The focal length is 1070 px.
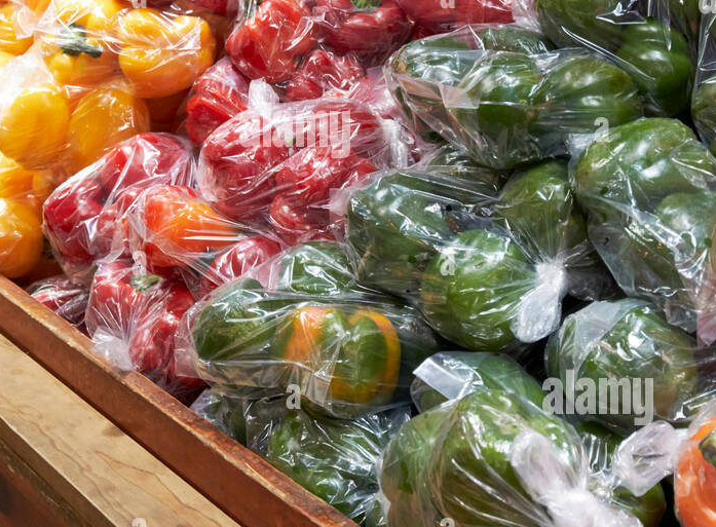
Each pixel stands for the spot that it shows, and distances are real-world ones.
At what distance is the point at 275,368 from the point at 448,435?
0.91ft

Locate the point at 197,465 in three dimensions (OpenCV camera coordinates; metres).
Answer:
(-0.16, 0.20, 1.09)

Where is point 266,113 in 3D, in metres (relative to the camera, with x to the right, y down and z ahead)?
(-0.11, -0.19, 1.32)

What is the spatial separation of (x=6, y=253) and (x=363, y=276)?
67cm

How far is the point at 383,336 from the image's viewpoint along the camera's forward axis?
1006mm

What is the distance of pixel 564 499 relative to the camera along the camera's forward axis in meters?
0.75

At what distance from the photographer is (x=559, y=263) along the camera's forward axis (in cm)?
97

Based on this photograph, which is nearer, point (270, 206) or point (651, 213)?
point (651, 213)

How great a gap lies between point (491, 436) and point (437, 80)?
42 centimetres

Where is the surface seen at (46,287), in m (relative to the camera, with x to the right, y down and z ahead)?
(-0.44, 0.03, 1.49)

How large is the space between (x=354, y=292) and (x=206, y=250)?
0.87 ft

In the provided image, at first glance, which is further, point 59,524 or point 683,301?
point 59,524

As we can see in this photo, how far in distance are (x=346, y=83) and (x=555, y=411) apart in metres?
0.61

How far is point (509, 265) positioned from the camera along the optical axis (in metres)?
0.94

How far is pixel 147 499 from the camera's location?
107cm

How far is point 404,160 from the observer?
4.03ft

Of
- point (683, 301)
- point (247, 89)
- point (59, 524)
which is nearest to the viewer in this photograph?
point (683, 301)

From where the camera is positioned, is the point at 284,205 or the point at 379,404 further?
the point at 284,205

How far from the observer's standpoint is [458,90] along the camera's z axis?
102cm

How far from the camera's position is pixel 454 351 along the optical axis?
0.99m

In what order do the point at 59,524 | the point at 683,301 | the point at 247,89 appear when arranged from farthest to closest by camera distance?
the point at 247,89 > the point at 59,524 > the point at 683,301

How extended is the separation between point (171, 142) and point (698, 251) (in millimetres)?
806

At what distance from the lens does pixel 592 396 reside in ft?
2.85
